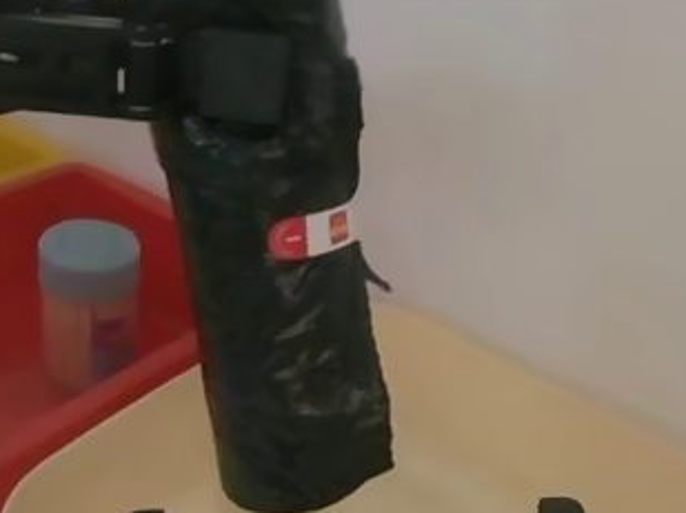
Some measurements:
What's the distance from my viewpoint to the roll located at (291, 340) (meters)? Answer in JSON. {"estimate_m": 0.204}
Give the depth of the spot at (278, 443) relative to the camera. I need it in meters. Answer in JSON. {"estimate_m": 0.211}
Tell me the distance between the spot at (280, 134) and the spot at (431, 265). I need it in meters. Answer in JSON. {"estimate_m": 0.267}
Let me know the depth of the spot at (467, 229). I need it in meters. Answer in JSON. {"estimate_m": 0.427}
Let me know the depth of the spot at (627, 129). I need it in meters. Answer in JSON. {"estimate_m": 0.364}
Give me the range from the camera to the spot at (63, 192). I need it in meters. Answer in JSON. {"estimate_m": 0.525}
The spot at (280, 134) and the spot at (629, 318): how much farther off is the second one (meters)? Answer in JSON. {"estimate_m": 0.202}
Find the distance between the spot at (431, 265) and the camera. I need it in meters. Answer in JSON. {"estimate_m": 0.446}
